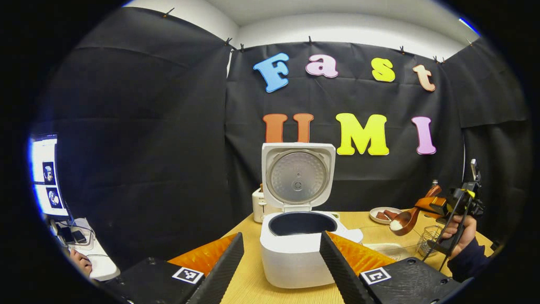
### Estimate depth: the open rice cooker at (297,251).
23.7 centimetres

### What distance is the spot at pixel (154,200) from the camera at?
63.5 centimetres

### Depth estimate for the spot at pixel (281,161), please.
48.3 centimetres

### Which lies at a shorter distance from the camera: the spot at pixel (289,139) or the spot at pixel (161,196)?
the spot at pixel (161,196)

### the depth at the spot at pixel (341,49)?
92.3 centimetres

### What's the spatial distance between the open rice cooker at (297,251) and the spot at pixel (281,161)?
29.5 centimetres

